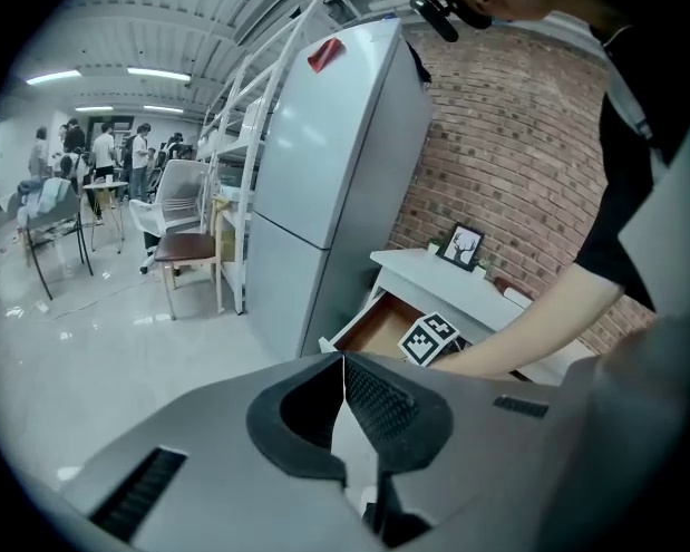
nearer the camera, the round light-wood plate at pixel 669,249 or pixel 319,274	not visible
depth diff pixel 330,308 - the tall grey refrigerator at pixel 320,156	32.8 centimetres
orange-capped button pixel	no orange-capped button in this image
